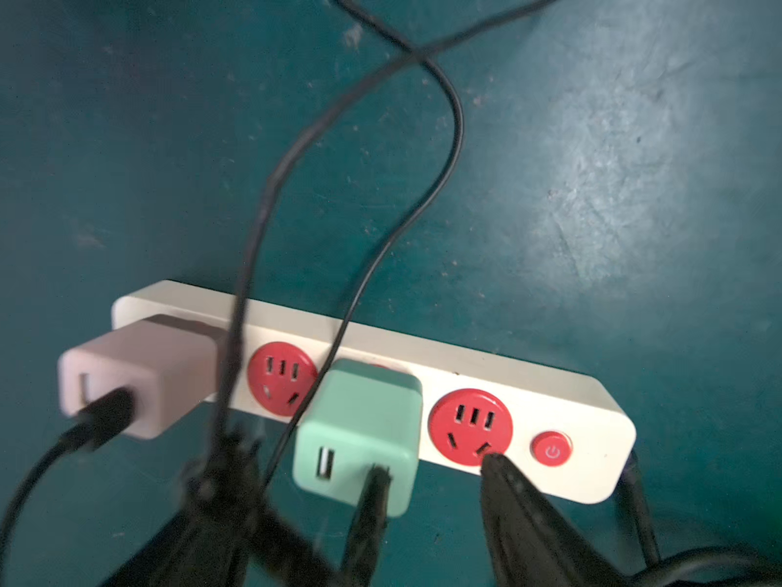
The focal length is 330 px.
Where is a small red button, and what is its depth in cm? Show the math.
Pixel: (549, 445)
Endpoints: (531, 448), (571, 448)
Size in pixels = 571 - 531 = 40 px
True size ≈ 1.6 cm
Distance = focal length × true size / size in pixels = 330 × 1.6 / 40 = 13.2 cm
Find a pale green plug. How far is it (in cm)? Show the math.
Pixel: (360, 422)
Endpoints: (344, 501), (379, 366)
Size in pixels = √((379 - 344)² + (501 - 366)²) = 139 px
True size ≈ 4.9 cm
Distance = focal length × true size / size in pixels = 330 × 4.9 / 139 = 11.6 cm
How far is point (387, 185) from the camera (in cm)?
15.5
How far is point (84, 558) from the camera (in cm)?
25.9
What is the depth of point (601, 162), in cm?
13.9
